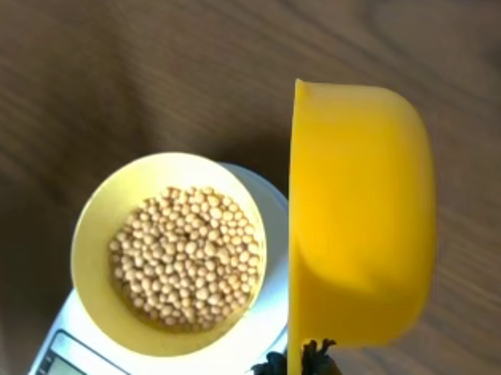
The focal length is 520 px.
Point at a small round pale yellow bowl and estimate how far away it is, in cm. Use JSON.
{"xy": [160, 171], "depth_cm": 32.0}
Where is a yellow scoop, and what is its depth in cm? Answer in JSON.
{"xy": [369, 288], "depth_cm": 9.6}
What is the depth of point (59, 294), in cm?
39.3
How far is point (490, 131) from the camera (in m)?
0.36
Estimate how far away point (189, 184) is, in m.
0.34
